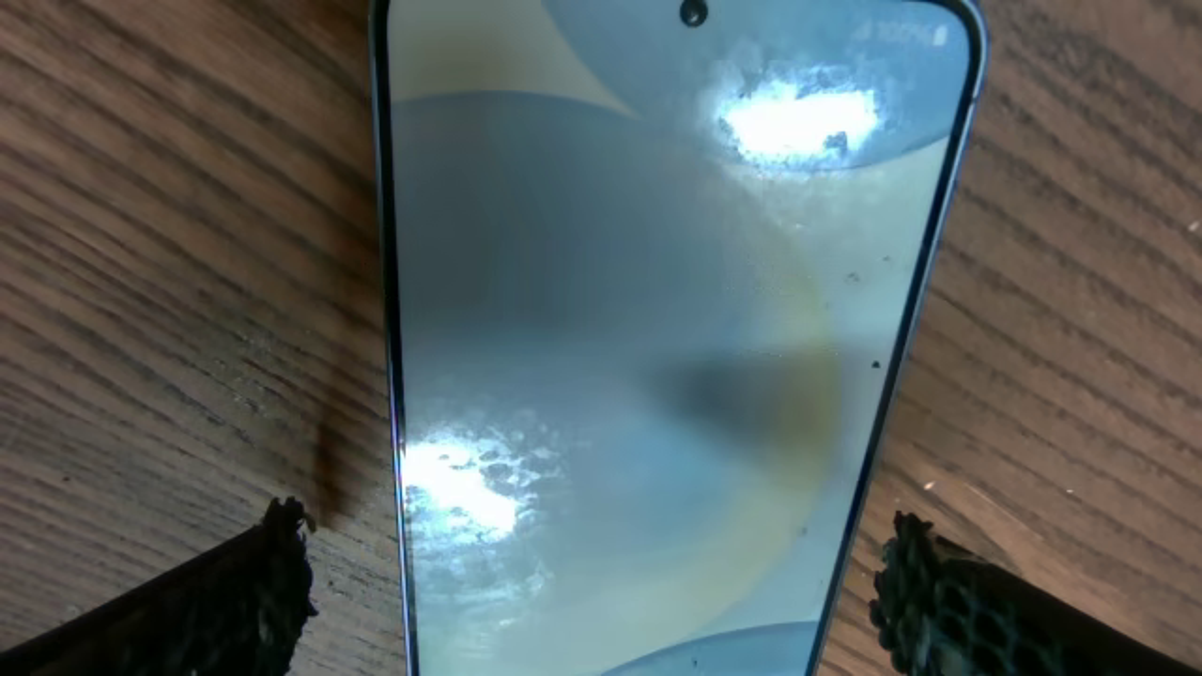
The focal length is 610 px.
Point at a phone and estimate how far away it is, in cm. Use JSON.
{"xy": [669, 166], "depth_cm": 8.4}
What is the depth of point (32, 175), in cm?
8.1
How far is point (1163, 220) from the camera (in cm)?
9.7
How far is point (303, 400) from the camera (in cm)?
9.6
